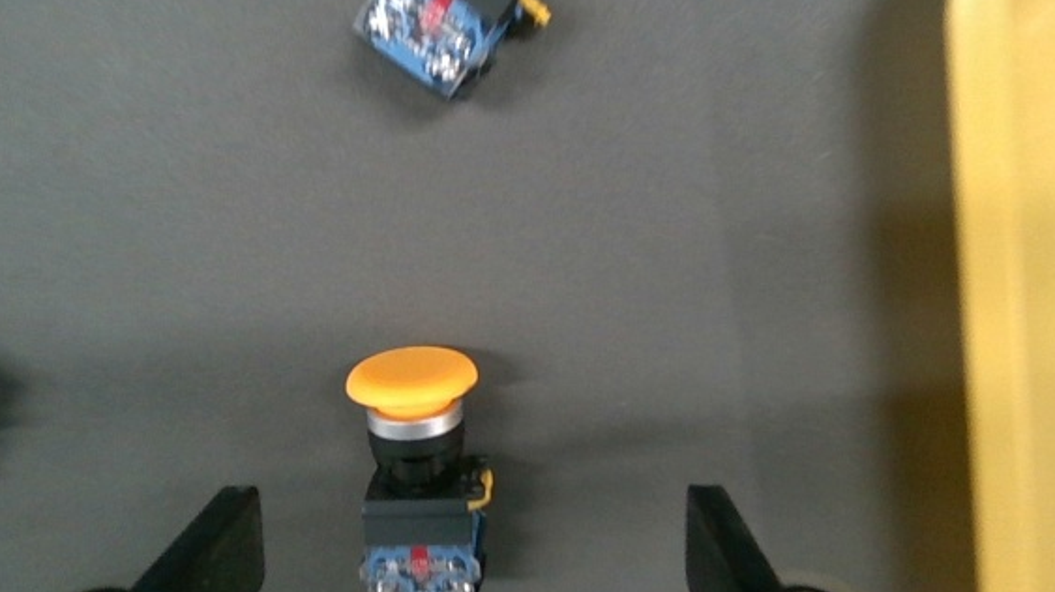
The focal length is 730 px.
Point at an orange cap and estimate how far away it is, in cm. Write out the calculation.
Position in the image: (409, 383)
Edge pixels: (347, 384), (473, 384)
Size in pixels = 473 - 347 = 126 px
True size: about 3.8 cm
Depth = focal length * true size / size in pixels = 730 * 3.8 / 126 = 22.0 cm
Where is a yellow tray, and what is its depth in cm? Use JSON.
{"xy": [1046, 192], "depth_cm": 21.8}
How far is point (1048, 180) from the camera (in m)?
0.218
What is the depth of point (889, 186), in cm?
22.3
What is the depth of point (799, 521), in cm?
24.4
